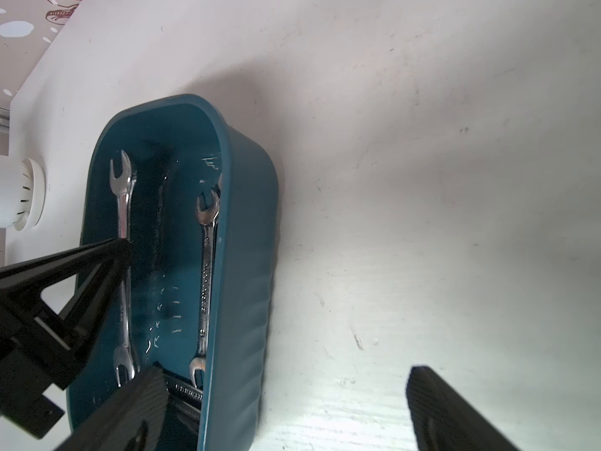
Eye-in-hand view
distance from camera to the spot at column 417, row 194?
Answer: 16.0 cm.
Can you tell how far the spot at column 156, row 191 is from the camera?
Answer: 26.0 cm.
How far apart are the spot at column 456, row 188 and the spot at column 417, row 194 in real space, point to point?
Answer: 1.8 cm.
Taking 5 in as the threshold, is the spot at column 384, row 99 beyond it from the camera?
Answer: Yep.
